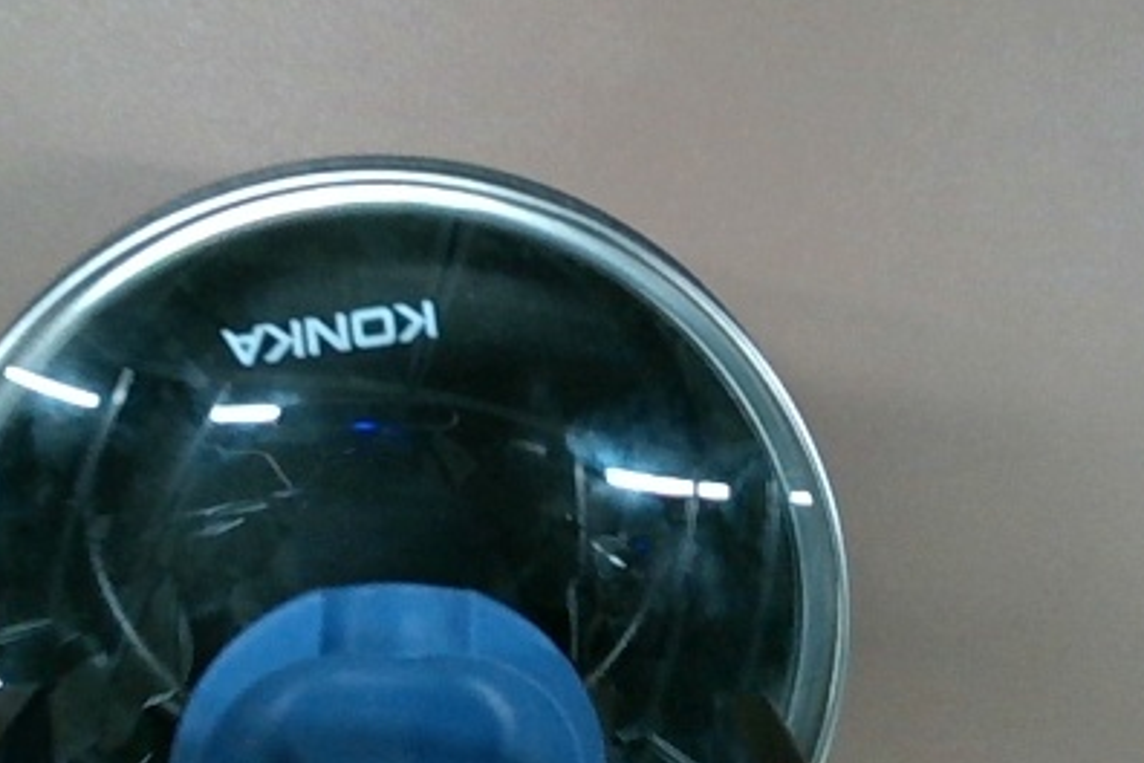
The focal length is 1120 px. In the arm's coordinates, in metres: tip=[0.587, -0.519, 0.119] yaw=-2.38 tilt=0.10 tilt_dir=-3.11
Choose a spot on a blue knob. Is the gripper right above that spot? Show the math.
Blue knob: pixel (394, 752)
Spot straight below the gripper: (386, 713)
Offset right in the picture ≈ 0.001 m
Offset up in the picture ≈ -0.002 m
Picture right, in the arm's axes = (cos(yaw), sin(yaw)) = (cos(-2.38), sin(-2.38)) = (-0.724, -0.690)
Picture up, in the arm's axes = (-sin(yaw), cos(yaw)) = (0.690, -0.724)
Move = offset right × picture right + offset up × picture up = 0.001 × (-0.724, -0.690) + (-0.002) × (0.690, -0.724) = (-0.002, 0.001) m
Goal = tip + move = (0.587, -0.519) + (-0.002, 0.001) = (0.585, -0.518) m
Distance to move = √((-0.002)² + 0.001²) = 0.002 m
Lined up (within 0.02 m)? 0.002 < 0.02, so yes
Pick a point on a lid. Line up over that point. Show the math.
Lid: pixel (394, 423)
Spot straight below the gripper: (386, 713)
Offset right in the picture ≈ 0.003 m
Offset up in the picture ≈ 0.036 m
Picture right, in the arm's axes = (cos(yaw), sin(yaw)) = (cos(-2.38), sin(-2.38)) = (-0.724, -0.690)
Picture up, in the arm's axes = (-sin(yaw), cos(yaw)) = (0.690, -0.724)
Move = offset right × picture right + offset up × picture up = 0.003 × (-0.724, -0.690) + 0.036 × (0.690, -0.724) = (0.023, -0.028) m
Goal = tip + move = (0.587, -0.519) + (0.023, -0.028) = (0.610, -0.547) m
Distance to move = √(0.023² + (-0.028)²) = 0.036 m
Lined up before moving (within 0.02 m)? 0.036 ≥ 0.02, so no
